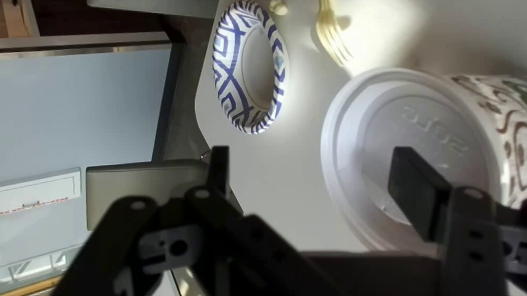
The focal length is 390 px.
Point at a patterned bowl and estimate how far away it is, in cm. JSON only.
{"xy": [249, 73], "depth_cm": 49.6}
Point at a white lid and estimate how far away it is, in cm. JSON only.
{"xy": [395, 108], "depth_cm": 18.1}
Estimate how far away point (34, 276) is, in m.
3.419
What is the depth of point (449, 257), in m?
0.085
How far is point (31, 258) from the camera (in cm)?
312.3
